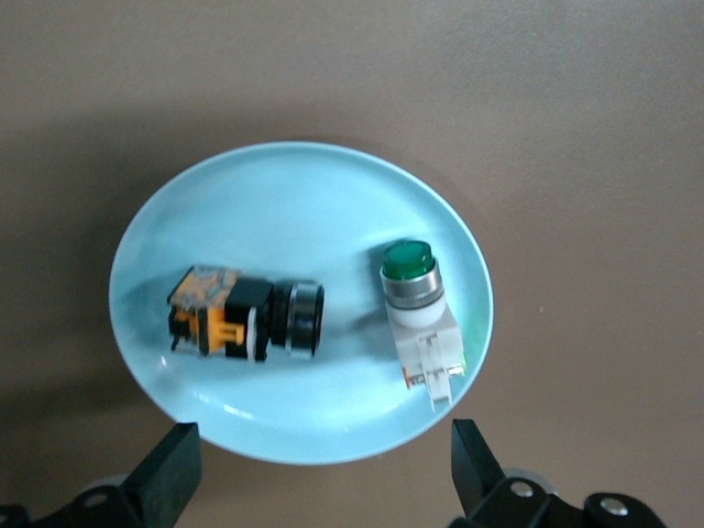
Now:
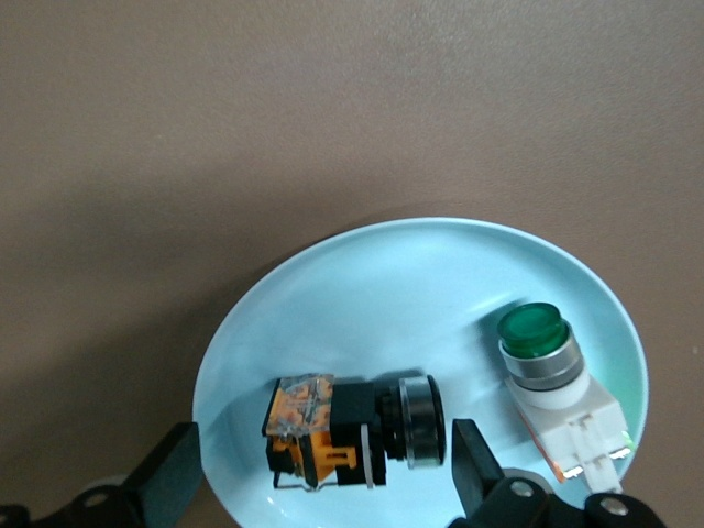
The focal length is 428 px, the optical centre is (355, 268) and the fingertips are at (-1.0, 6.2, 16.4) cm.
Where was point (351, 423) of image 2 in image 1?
[243, 306]
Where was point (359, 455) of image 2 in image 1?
[245, 333]
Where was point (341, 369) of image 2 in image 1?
[248, 267]
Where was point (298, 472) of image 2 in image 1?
[194, 340]
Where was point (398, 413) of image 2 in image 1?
[285, 308]
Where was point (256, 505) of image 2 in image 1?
[154, 366]
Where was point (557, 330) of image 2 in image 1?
[424, 261]
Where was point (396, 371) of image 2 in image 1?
[294, 277]
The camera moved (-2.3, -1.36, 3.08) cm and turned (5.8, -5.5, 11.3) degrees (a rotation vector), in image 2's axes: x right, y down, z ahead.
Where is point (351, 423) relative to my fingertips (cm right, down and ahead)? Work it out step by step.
In image 1: (243, 306)
Lens distortion: small
Without the rotation = (243, 306) rotated by (-5.8, 5.5, -11.3) degrees = (298, 366)
Parallax in y = 366 − 423 = -57 px
Pixels from centre = 366 − 268 = 98 px
Depth = (focal length × move down − pixels from centre × move ahead) / parallax = (428 × (-1.36) − 98 × 3.08) / (-57) = (-582.08 − 301.84) / (-57) = -883.92 / (-57) = 15.5 cm
Right of the camera = (x − centre x) × depth / focal length = (351 − 355) × 15.5 / 428 = -0.1 cm
Down from the camera = (y − centre y) × depth / focal length = (423 − 268) × 15.5 / 428 = 5.6 cm
From the fingertips = (right, down, depth) − fingertips = (-0.1, 5.6, 15.5) − (-1.0, 6.2, 16.4) = (0.9, -0.6, -0.9) cm
Between the fingers? yes
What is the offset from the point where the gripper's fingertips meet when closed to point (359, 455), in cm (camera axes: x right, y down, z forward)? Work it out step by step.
In image 1: (245, 333)
Lens distortion: small
Without the rotation = (245, 333) rotated by (-5.8, 5.5, -11.3) degrees = (305, 393)
Parallax in y = 393 − 455 = -62 px
Pixels from centre = 393 − 268 = 125 px
Depth = (focal length × move down − pixels from centre × move ahead) / parallax = (428 × (-1.36) − 125 × 3.08) / (-62) = (-582.08 − 385) / (-62) = -967.08 / (-62) = 15.6 cm
Right of the camera = (x − centre x) × depth / focal length = (359 − 355) × 15.6 / 428 = 0.1 cm
Down from the camera = (y − centre y) × depth / focal length = (455 − 268) × 15.6 / 428 = 6.8 cm
From the fingertips = (right, down, depth) − fingertips = (0.1, 6.8, 15.6) − (-1.0, 6.2, 16.4) = (1.1, 0.6, -0.8) cm
Between the fingers? yes
